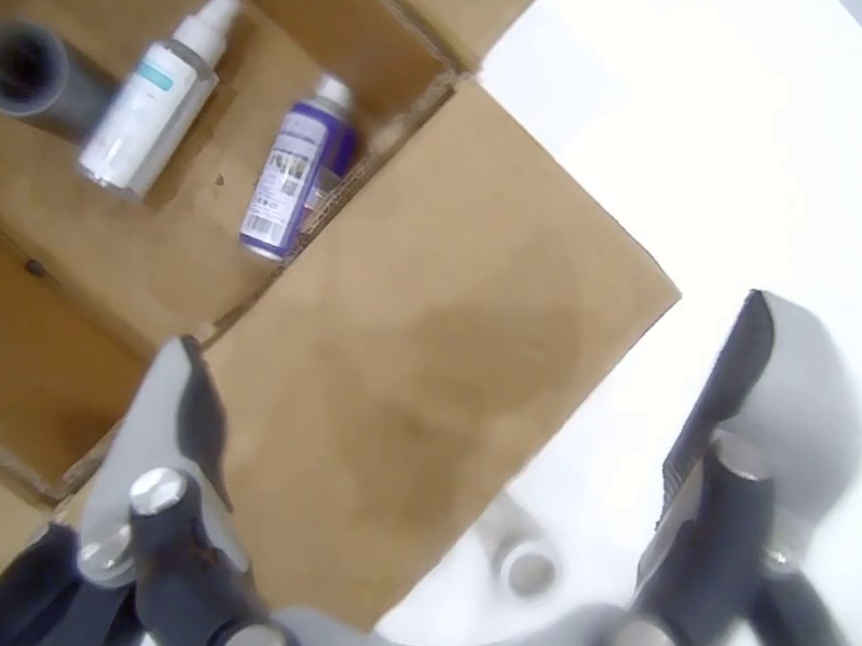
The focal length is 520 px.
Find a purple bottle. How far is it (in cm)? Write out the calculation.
Location: (299, 167)
Edges: (260, 254), (345, 86)
Size in the image = √((345 − 260)² + (254 − 86)²) = 188 px
Physical size ≈ 11.6 cm
Depth = focal length × physical size / size in the image = 520 × 11.6 / 188 = 32.1 cm
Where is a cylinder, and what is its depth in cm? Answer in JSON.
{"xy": [28, 74], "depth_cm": 27.5}
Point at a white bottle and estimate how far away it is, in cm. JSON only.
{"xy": [146, 110], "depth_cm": 29.5}
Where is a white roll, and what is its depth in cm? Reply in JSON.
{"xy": [523, 555], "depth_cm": 37.8}
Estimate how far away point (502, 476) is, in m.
0.205
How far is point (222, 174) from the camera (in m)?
0.336
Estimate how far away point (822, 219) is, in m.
0.398
